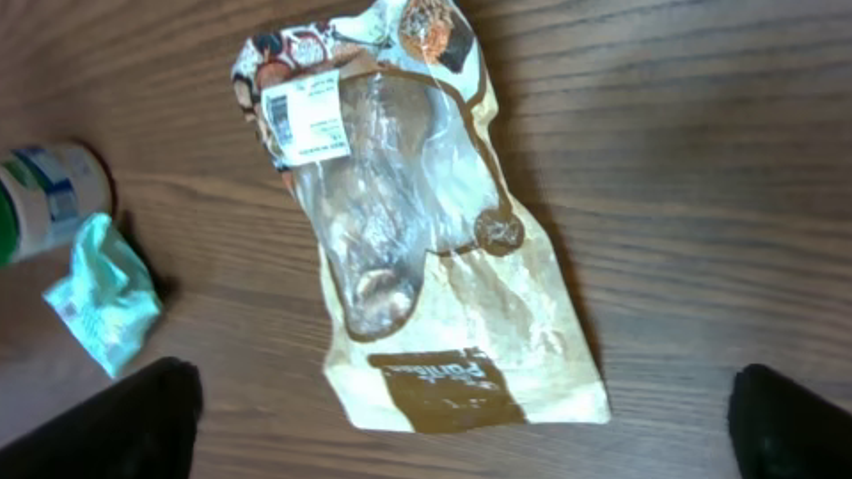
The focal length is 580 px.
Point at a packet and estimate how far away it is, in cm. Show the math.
Position in the image: (458, 355)
Opposite edges: (332, 18), (480, 424)
Size in pixels = √((480 - 332)² + (424 - 18)²) = 432 px
Physical size ≈ 21.5 cm
Depth = focal length · physical size / size in pixels = 580 · 21.5 / 432 = 28.9 cm
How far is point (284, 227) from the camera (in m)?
0.332
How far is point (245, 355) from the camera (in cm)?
37.5
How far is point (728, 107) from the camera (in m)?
0.225
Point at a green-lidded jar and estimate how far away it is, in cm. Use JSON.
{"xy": [2, 208], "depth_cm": 31.8}
